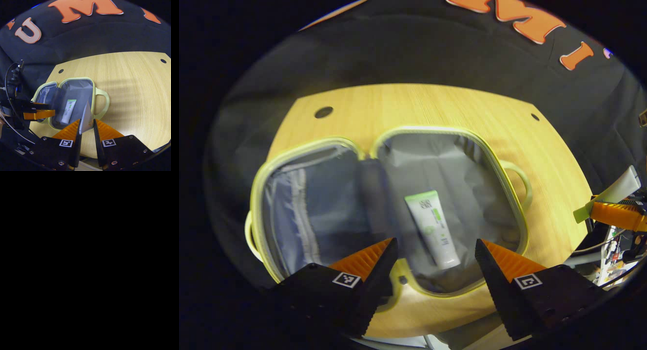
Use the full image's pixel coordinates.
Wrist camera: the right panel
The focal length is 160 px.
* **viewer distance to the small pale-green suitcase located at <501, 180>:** 243 mm.
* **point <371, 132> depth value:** 340 mm.
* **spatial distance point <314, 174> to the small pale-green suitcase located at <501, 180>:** 335 mm.
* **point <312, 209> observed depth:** 220 mm.
